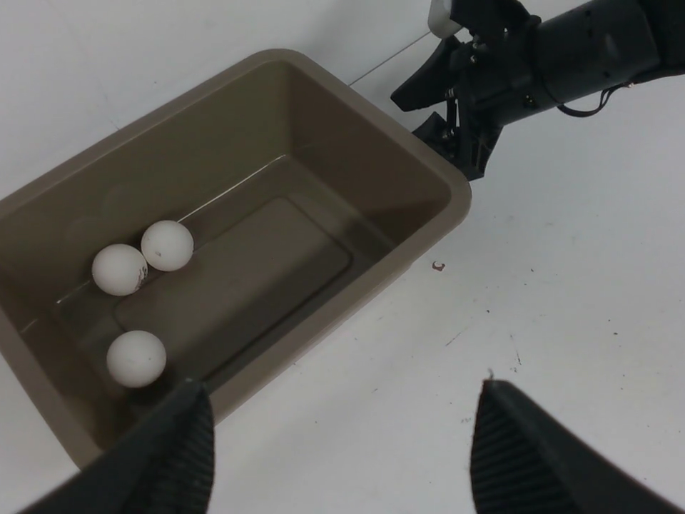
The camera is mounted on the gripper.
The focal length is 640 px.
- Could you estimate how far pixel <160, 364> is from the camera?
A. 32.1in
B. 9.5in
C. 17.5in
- C
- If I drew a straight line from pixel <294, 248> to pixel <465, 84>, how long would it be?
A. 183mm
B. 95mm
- A
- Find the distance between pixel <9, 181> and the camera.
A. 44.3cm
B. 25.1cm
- A
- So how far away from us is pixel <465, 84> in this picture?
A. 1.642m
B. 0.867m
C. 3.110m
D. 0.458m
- D
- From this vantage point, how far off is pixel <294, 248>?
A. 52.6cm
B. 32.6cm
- A
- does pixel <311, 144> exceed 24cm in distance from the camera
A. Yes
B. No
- A
